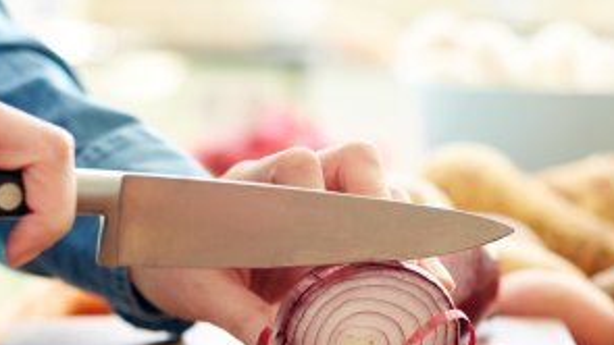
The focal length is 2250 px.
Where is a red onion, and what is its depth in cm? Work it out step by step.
Pixel: (365, 335)
Edge pixels: (273, 343), (456, 327)
Size in the image = √((456 - 273)² + (343 - 327)²) = 184 px
True size ≈ 8.3 cm
Distance from the camera = focal length × true size / size in the image = 2250 × 8.3 / 184 = 101.5 cm
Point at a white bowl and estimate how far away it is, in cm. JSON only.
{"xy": [569, 123], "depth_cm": 164.3}
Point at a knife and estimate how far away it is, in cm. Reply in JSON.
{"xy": [242, 221], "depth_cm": 98.3}
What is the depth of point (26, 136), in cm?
89.8
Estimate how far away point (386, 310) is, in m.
1.012
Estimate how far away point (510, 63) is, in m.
1.682
